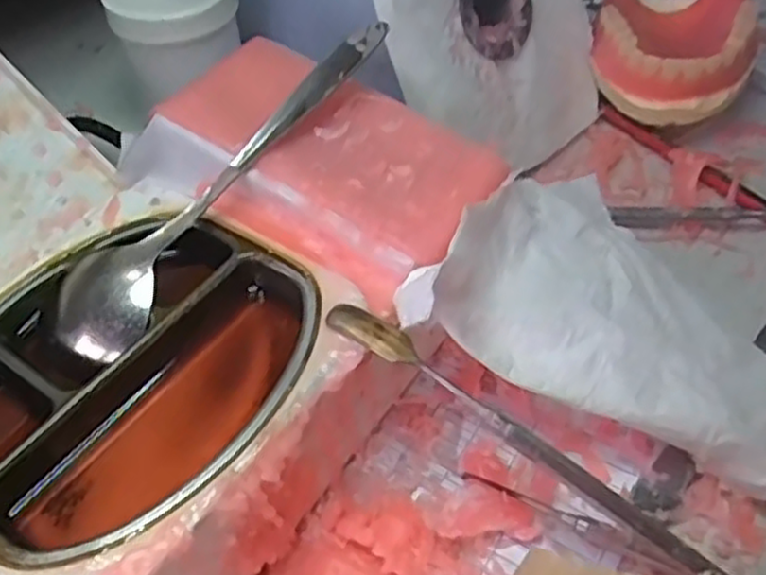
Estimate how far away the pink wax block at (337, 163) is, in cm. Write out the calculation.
Edges: (159, 104), (447, 251)
Physical size ≈ 10.7 cm
Apparent size = √((447 - 159)² + (251 - 104)²) = 323 px
Focal length ≈ 740 px
Depth = focal length × physical size / apparent size = 740 × 10.7 / 323 = 24.5 cm
